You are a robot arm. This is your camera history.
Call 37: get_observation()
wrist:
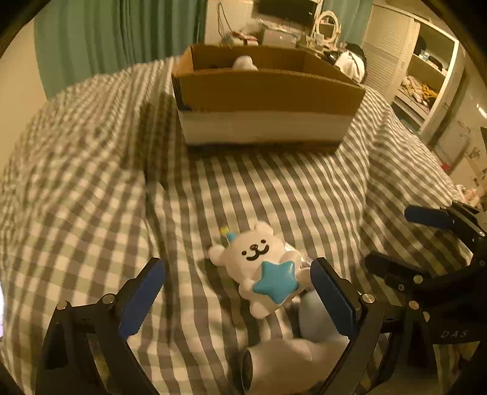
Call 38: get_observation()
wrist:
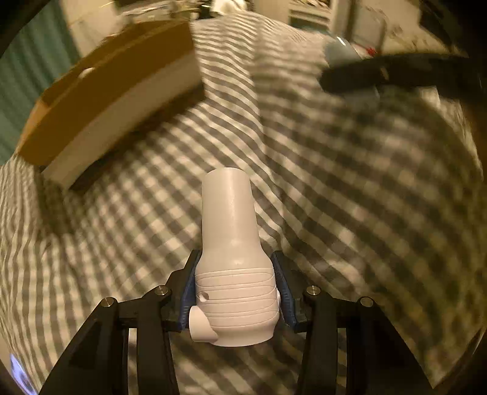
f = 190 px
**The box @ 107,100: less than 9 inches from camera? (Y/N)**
Y.

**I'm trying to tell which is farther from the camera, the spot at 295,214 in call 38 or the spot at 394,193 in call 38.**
spot at 295,214 in call 38

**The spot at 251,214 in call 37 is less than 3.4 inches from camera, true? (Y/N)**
N.

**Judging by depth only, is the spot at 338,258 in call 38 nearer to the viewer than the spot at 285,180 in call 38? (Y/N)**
Y.

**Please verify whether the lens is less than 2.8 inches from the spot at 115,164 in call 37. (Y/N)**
N.

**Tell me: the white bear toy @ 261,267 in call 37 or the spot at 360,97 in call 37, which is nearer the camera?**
white bear toy @ 261,267 in call 37

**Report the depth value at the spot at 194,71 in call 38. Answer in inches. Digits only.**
6.6

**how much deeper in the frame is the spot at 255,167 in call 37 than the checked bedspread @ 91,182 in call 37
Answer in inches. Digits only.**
3.1

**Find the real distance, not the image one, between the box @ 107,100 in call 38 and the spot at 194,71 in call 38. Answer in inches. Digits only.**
4.1

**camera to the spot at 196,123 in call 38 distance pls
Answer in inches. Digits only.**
7.4

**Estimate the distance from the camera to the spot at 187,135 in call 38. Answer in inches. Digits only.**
7.1

